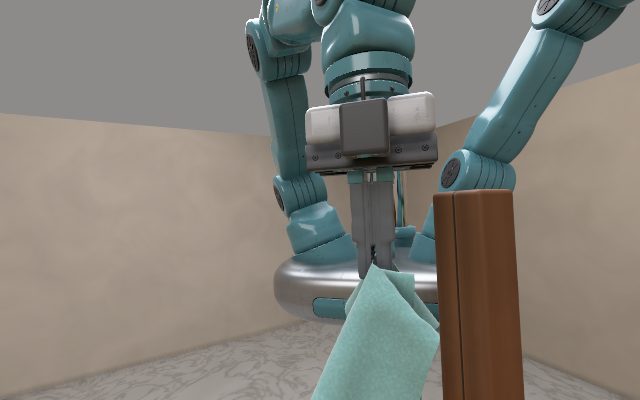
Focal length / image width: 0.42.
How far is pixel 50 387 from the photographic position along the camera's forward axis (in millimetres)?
1764

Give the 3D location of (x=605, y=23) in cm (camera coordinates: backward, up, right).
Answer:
(-43.1, 26.9, 43.5)

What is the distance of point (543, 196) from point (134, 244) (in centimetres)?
274.0

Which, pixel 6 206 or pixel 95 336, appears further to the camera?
pixel 95 336

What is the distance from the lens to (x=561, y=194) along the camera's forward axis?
168.7cm

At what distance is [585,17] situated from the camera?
0.430m

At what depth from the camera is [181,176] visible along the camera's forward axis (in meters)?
2.164

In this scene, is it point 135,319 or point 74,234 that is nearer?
point 74,234

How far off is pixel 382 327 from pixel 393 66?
17.3 centimetres

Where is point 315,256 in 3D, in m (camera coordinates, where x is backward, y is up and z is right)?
(-0.605, -0.121, -0.010)

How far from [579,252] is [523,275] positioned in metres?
0.354

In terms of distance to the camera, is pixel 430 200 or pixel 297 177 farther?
pixel 430 200

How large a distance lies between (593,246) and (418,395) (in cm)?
203.3

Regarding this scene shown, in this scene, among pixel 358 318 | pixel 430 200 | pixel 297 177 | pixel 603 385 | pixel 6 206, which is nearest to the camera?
pixel 358 318

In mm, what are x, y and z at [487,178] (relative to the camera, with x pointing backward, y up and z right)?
(-541, 41, 320)

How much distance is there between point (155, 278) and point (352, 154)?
7.573ft

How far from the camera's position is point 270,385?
1.694 meters

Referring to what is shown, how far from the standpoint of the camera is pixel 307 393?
160.7 cm

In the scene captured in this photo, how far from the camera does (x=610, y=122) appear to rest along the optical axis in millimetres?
1494

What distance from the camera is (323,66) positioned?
0.771ft

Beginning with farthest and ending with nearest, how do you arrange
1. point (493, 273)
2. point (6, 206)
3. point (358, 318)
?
point (6, 206), point (493, 273), point (358, 318)

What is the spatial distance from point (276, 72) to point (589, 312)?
2.114 metres

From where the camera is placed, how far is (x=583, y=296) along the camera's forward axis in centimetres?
160.9
